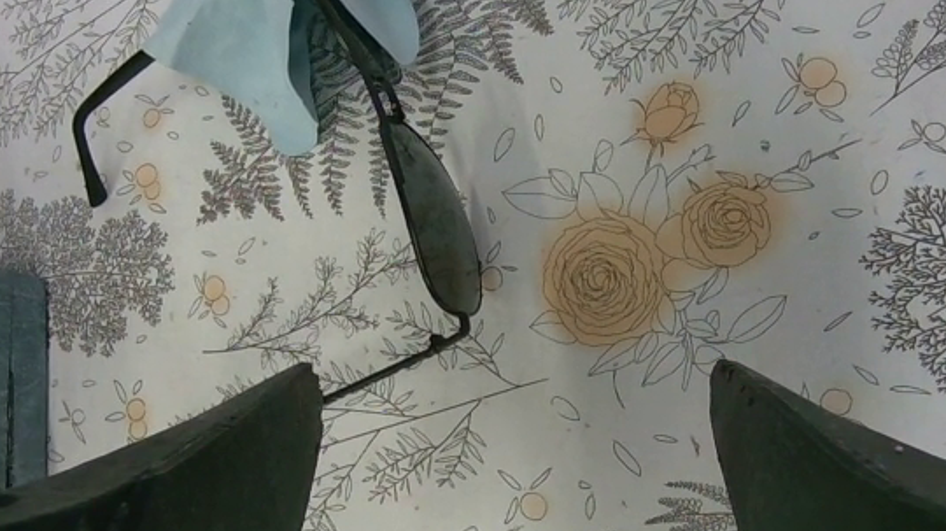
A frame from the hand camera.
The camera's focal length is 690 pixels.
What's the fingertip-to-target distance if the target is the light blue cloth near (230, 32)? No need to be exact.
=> 17 cm, roughly.
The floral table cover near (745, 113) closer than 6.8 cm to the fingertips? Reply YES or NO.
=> NO.
